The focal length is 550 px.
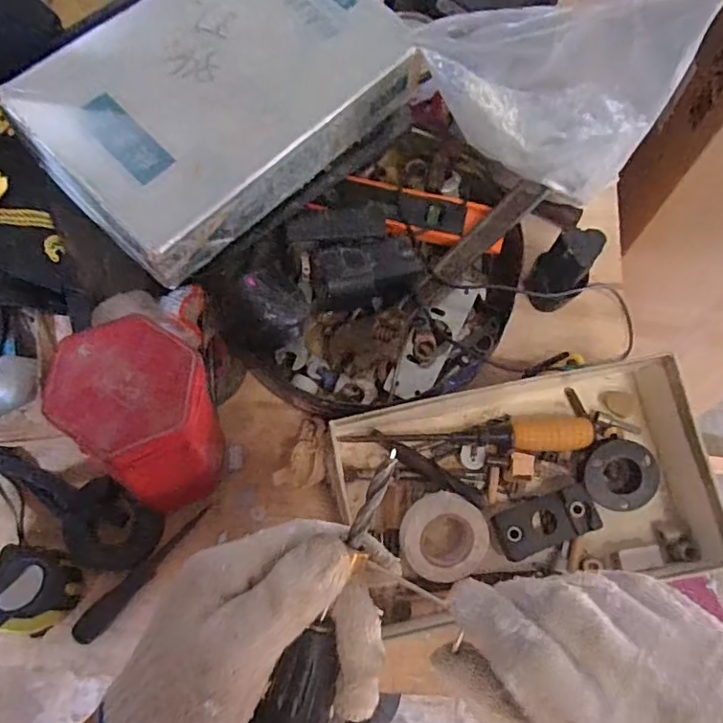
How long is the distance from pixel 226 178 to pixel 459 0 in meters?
0.290

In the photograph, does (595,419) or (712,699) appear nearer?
(712,699)

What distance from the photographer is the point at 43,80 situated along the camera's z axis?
412mm

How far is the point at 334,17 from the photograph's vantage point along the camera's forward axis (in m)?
0.468

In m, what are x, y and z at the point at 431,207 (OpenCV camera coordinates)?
(0.064, -0.139, 0.531)

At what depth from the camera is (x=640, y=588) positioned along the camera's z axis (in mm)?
228

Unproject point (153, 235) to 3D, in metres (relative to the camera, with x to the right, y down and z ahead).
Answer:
(-0.143, -0.085, 0.389)

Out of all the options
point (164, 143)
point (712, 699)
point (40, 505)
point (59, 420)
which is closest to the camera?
point (712, 699)

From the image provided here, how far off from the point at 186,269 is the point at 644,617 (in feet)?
1.209

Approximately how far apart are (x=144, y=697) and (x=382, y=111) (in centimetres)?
46.3

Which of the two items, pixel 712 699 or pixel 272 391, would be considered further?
pixel 272 391

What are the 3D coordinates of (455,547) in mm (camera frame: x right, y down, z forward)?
(79, 158, 452)

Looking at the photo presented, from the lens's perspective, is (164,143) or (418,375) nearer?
(164,143)

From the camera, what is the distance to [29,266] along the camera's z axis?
1.343 ft

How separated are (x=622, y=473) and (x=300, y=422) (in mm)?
282

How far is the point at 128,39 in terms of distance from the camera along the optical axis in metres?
0.443

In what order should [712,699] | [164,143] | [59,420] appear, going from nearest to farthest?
1. [712,699]
2. [59,420]
3. [164,143]

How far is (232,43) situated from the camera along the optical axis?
457 mm

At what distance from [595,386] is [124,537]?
428 millimetres

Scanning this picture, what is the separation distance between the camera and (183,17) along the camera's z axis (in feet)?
1.509

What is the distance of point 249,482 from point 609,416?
0.319 meters

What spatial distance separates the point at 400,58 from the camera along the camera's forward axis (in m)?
0.461

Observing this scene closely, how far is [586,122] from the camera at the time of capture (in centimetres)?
45.4
